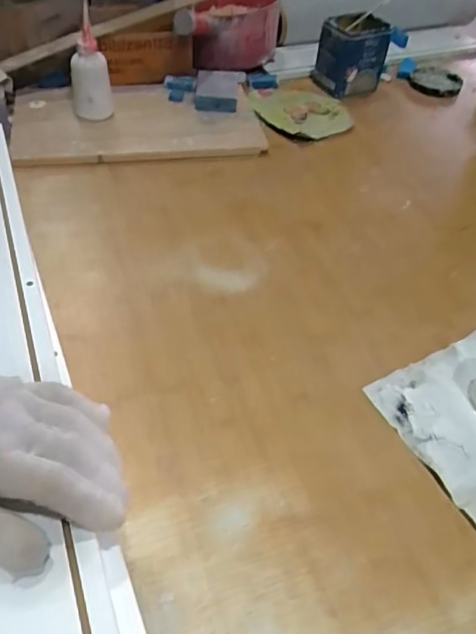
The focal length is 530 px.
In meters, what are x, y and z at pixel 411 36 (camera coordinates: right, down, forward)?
(0.359, -0.582, 1.113)

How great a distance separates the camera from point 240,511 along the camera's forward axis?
1.477ft

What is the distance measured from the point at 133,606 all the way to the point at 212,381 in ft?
0.85

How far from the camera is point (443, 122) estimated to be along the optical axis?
3.237 feet

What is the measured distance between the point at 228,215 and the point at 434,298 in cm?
28.5

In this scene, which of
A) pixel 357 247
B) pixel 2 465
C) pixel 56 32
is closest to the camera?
pixel 2 465

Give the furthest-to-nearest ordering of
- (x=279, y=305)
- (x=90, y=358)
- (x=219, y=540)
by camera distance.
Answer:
(x=279, y=305)
(x=90, y=358)
(x=219, y=540)

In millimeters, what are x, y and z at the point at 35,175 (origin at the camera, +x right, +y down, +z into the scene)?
(-300, -209, 763)

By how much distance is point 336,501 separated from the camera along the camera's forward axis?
461mm

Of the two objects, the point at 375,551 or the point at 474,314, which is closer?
the point at 375,551

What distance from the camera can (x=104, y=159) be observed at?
80.0 centimetres

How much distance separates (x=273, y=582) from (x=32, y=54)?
0.85 meters

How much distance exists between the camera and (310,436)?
507mm

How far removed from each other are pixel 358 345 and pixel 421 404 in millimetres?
94

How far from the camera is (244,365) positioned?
1.833ft

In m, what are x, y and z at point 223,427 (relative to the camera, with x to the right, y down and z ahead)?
(-0.015, 0.106, 0.507)

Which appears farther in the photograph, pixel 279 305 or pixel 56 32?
pixel 56 32

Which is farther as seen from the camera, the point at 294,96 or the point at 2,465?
the point at 294,96

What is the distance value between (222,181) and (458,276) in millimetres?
346

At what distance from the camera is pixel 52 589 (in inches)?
10.57

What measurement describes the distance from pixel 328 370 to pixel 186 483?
0.20 meters

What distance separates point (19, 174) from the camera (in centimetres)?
75.9

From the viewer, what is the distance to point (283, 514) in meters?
0.45
